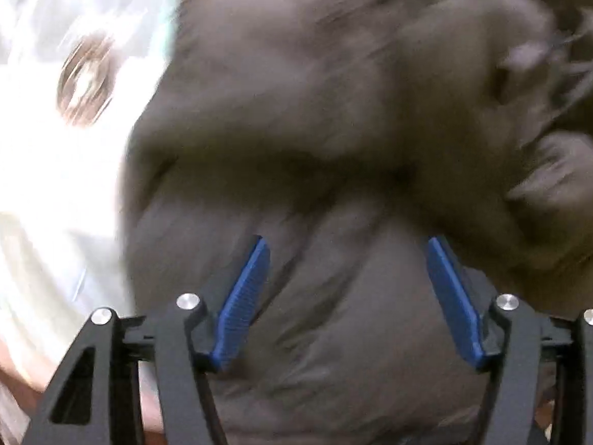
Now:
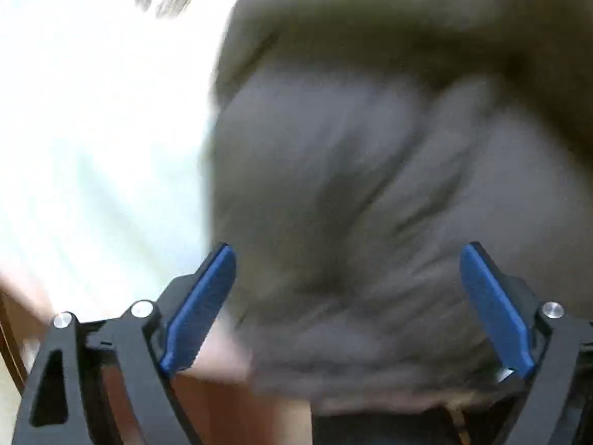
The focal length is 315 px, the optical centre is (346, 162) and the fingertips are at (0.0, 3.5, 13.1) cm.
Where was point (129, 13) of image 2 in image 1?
[48, 117]
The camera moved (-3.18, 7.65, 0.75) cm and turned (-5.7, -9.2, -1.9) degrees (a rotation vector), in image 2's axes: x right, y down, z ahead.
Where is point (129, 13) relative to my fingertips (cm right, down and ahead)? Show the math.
Match in image 1: (48, 117)
Lens distortion: too large to triangulate
Depth ≈ 18.0 cm
Right of the camera ≈ -16.8 cm
Down from the camera ≈ -11.5 cm
Offset = (right, down, depth) − fingertips = (-16.8, -11.5, 18.0) − (0.0, 3.5, 13.1) = (-16.8, -15.0, 4.9) cm
Between the fingers? no
